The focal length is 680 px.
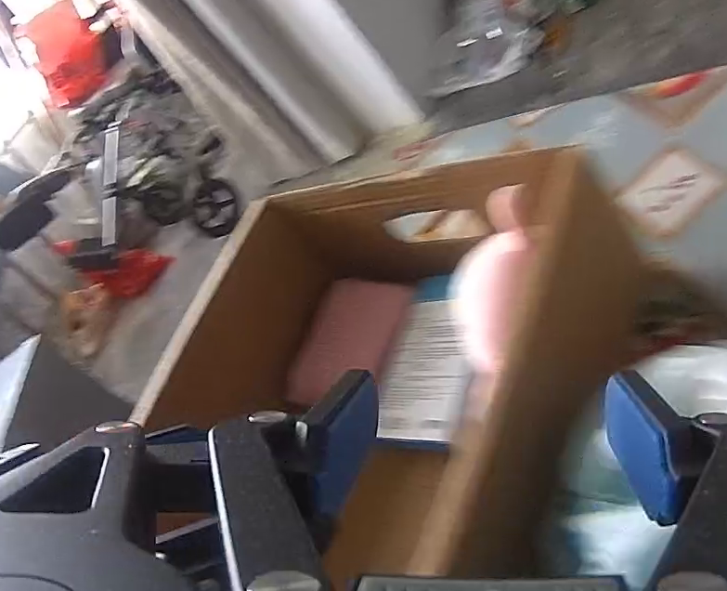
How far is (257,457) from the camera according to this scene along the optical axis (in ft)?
0.283

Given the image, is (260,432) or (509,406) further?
(509,406)

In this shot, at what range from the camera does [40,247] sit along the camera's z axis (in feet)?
8.208

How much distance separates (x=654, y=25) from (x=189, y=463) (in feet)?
5.427

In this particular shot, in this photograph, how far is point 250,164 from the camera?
6.858ft

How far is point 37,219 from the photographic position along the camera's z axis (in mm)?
2073

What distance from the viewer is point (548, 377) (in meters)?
0.343

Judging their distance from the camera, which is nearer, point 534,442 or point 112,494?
point 112,494

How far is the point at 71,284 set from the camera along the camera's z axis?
2.522 m

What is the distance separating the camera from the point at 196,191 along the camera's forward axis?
6.828 ft

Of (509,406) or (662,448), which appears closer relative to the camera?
(662,448)

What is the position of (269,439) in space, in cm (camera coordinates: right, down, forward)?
(-1.3, 2.0, 9.5)

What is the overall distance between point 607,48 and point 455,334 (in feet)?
4.190

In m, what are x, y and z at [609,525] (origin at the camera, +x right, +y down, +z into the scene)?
(0.094, 0.094, 0.255)

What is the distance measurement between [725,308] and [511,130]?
332mm

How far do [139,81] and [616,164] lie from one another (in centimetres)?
176.9

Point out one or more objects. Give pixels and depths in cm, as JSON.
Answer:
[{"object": "small wheeled cart", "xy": [155, 177], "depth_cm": 232.9}]

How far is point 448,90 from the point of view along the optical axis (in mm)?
1773
